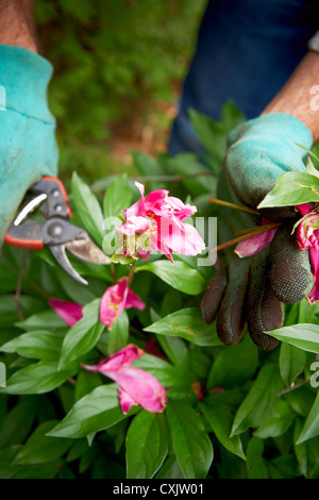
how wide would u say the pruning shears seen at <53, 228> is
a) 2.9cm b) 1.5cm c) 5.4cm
c)
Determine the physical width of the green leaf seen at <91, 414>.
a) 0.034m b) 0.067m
a)
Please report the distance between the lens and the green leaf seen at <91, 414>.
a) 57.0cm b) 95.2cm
a)
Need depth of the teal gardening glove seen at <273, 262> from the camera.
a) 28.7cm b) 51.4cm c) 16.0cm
b)
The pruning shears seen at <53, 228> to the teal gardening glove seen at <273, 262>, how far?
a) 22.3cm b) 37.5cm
a)
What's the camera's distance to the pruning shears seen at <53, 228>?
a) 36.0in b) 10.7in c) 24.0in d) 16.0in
c)
